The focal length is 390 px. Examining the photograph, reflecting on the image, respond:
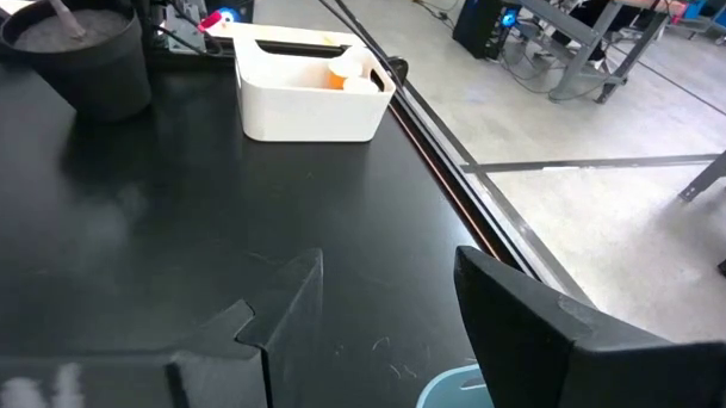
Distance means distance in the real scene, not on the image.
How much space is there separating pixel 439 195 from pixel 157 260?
32.5 cm

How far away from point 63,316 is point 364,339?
22.7 centimetres

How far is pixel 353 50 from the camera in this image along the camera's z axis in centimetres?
57.1

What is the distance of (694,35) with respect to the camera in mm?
5288

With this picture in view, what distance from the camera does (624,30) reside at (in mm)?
3032

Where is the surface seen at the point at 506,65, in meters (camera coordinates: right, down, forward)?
(1.277, -1.241, 3.467)

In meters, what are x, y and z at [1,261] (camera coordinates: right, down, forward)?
(-0.282, 0.045, 0.299)

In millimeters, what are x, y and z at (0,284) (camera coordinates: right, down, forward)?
(-272, 60, 286)

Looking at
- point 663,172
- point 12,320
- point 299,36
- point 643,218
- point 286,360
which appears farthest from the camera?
point 663,172

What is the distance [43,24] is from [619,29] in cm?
355.9

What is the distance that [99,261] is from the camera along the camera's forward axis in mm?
318

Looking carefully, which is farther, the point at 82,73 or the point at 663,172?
the point at 663,172

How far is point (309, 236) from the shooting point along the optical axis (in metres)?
0.39

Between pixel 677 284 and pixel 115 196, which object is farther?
pixel 677 284

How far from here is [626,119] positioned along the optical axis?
3.18m

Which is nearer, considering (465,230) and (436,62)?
(465,230)

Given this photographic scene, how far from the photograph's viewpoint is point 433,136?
0.57 meters

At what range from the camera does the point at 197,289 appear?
0.32 metres

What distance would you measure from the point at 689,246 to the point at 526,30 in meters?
2.18

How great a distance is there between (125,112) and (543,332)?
50.7cm

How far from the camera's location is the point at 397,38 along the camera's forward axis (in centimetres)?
333.8

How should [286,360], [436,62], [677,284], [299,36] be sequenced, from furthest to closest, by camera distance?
[436,62]
[677,284]
[299,36]
[286,360]

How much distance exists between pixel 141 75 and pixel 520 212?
1.84m
